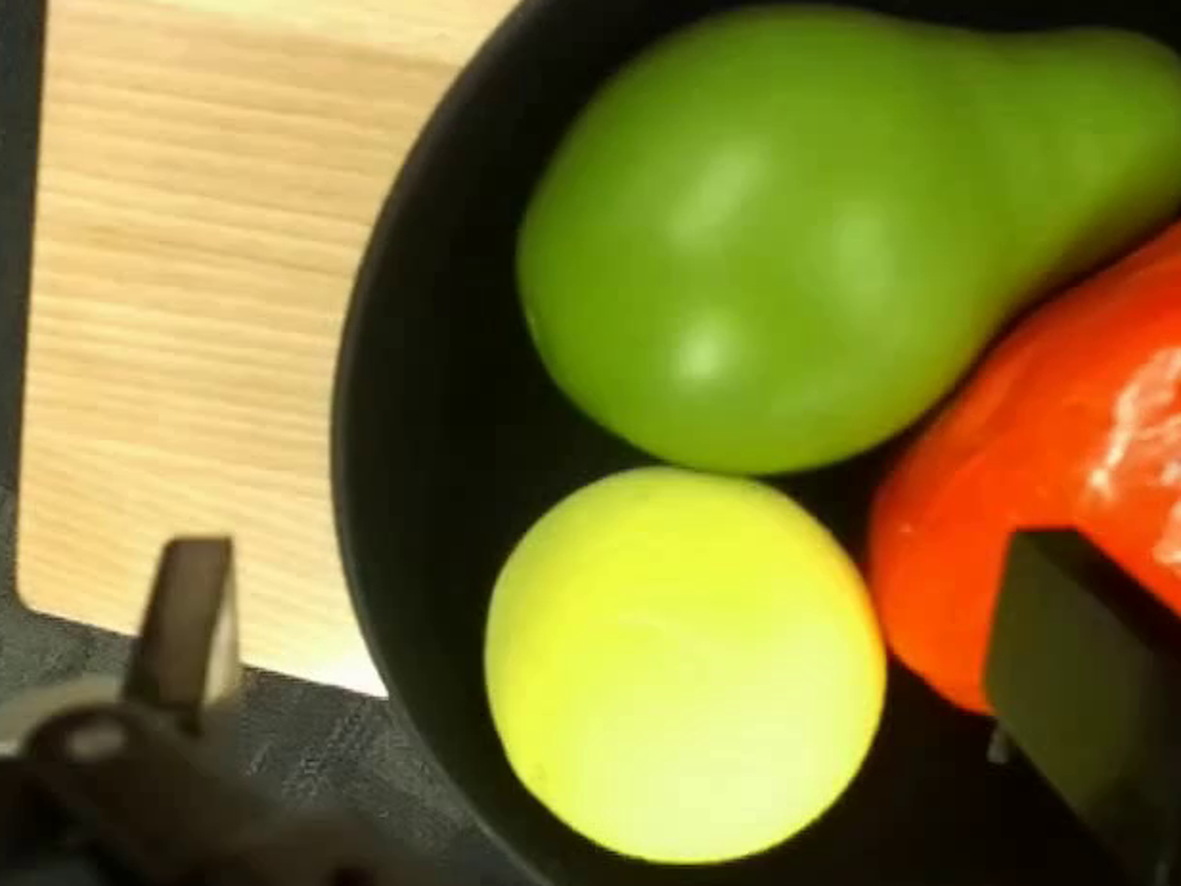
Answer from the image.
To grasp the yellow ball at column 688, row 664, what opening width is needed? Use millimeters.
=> 56 mm
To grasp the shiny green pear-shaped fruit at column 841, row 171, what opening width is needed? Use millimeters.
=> 76 mm
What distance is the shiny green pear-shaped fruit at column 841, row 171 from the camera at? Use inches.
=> 7 in
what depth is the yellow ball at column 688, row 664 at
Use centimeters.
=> 19 cm
